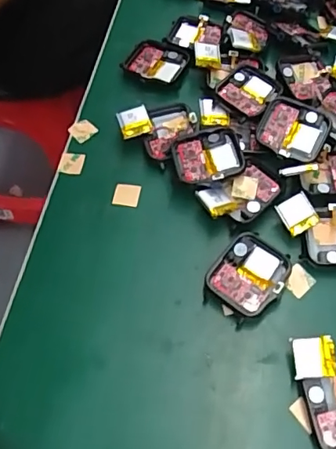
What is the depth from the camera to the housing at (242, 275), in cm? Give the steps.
Edges: (273, 248), (226, 306)
True span across the view: about 4.2 cm
Span in pixels = sqrt((273 - 226)^2 + (306 - 248)^2) = 75 px
Focal length: about 510 px
Depth = focal length * true span / span in pixels = 510 * 4.2 / 75 = 28.6 cm
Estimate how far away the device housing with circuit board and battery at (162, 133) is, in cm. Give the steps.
Edges: (118, 124), (198, 124)
True span across the view: about 5.3 cm
Span in pixels = 198 - 118 = 80 px
Depth = focal length * true span / span in pixels = 510 * 5.3 / 80 = 33.8 cm
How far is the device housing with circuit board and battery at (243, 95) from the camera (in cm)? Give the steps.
Edges: (224, 78), (265, 110)
True span across the view: about 3.5 cm
Span in pixels = sqrt((265 - 224)^2 + (110 - 78)^2) = 52 px
Depth = focal length * true span / span in pixels = 510 * 3.5 / 52 = 34.3 cm
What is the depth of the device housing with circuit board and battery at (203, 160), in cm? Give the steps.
Edges: (174, 166), (240, 148)
True span across the view: about 4.3 cm
Span in pixels = sqrt((240 - 174)^2 + (166 - 148)^2) = 68 px
Depth = focal length * true span / span in pixels = 510 * 4.3 / 68 = 32.2 cm
